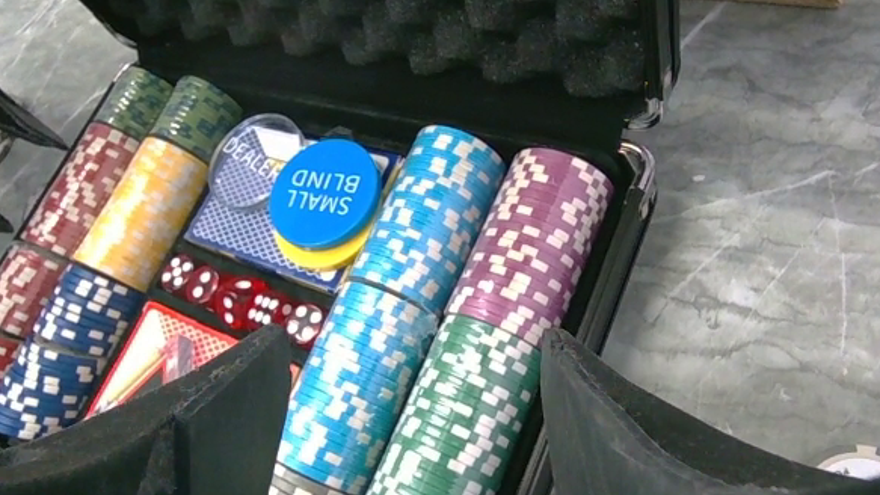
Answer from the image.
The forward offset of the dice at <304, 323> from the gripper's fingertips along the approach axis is 2.7 in.
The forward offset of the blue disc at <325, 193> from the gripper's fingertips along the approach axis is 4.4 in.
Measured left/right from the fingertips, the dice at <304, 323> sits 1.9 in to the left.
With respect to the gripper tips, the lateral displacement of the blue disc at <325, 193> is 1.6 in to the left.
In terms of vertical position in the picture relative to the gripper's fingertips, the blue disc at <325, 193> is further up.
